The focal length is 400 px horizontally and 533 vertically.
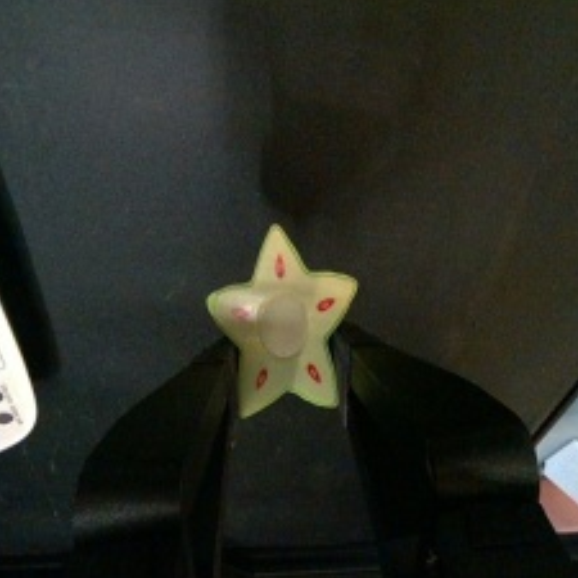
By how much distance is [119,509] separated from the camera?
2.71 inches

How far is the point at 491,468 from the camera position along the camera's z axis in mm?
73

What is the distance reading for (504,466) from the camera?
73 mm

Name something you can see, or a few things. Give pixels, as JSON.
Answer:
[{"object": "starfruit", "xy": [289, 327]}]

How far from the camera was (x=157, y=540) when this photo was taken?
0.228 ft

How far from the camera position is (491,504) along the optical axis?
0.07m

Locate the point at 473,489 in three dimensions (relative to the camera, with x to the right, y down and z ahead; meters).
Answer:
(0.033, 0.027, 0.073)

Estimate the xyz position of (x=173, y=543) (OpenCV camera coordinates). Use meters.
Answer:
(-0.020, 0.033, 0.070)

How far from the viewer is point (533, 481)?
74mm

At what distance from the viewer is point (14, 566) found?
32.6 centimetres

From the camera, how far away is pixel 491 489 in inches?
2.88
